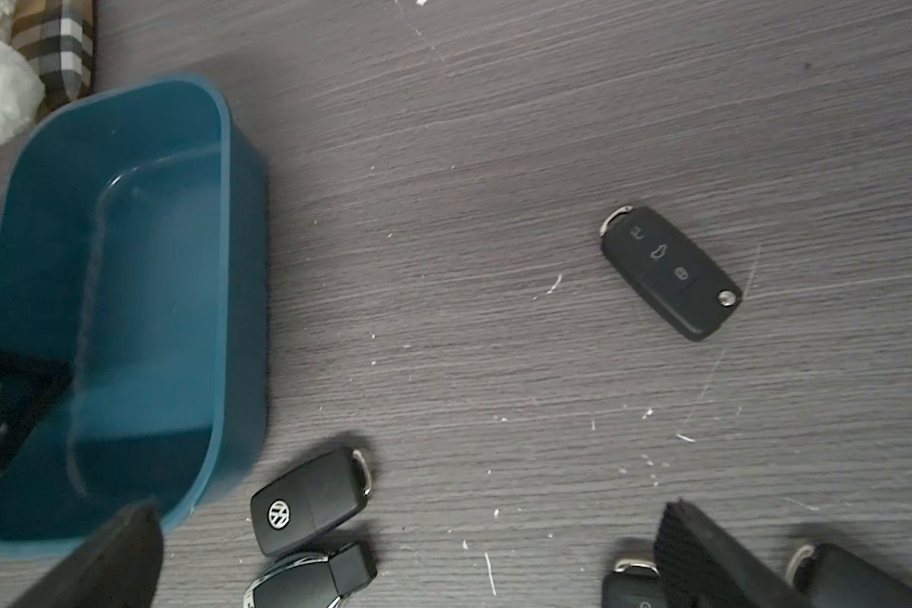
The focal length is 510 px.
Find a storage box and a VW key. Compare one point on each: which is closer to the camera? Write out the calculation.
Storage box: at (159, 280), depth ≈ 35.7 cm
VW key: at (311, 501), depth ≈ 27.1 cm
Comparison: 27.1 < 35.7
Answer: VW key
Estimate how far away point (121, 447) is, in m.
0.321
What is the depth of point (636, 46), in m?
0.311
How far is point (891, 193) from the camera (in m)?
0.245
